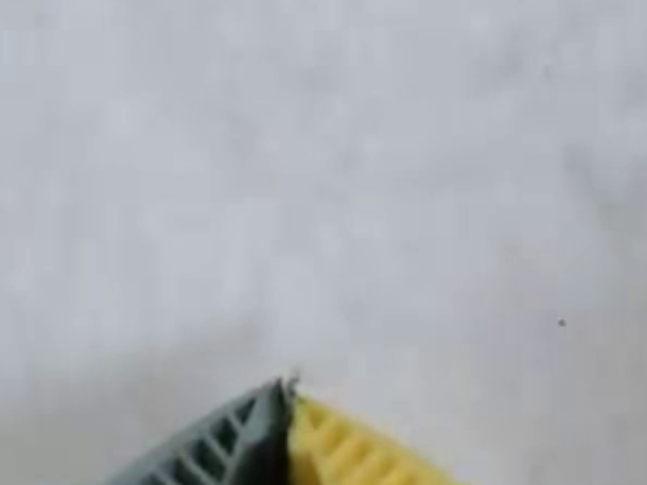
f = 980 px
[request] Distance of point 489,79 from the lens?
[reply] The camera is 6.2 in from point 489,79.
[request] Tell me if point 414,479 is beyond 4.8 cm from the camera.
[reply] Yes
